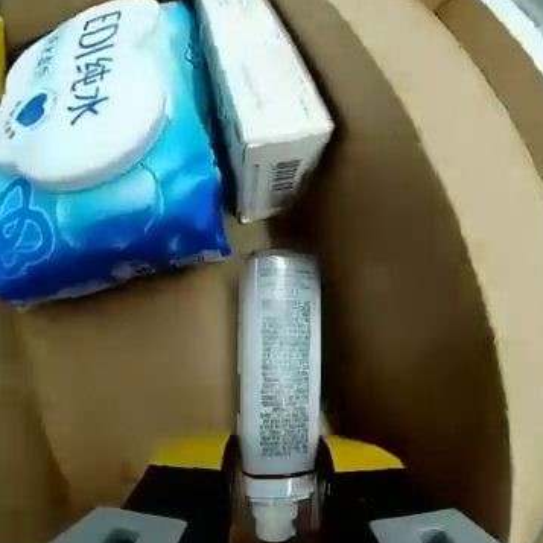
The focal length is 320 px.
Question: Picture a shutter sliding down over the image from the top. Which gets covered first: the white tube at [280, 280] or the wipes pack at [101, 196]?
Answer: the wipes pack

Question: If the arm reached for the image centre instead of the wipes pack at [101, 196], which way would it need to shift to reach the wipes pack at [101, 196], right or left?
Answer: left

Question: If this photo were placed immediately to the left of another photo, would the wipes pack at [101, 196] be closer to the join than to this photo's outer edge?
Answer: no

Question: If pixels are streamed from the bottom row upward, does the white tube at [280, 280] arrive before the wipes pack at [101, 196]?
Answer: yes

